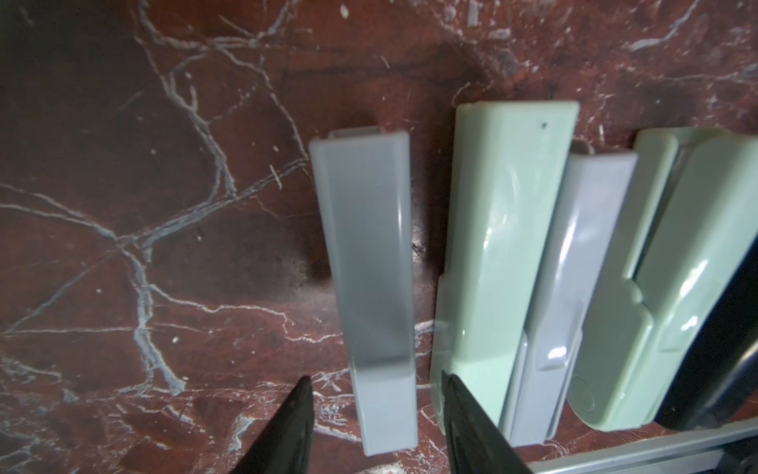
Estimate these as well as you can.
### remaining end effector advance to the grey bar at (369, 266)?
1.1 cm

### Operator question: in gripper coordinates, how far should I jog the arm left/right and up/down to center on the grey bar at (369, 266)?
0.3 cm left; 4.1 cm up

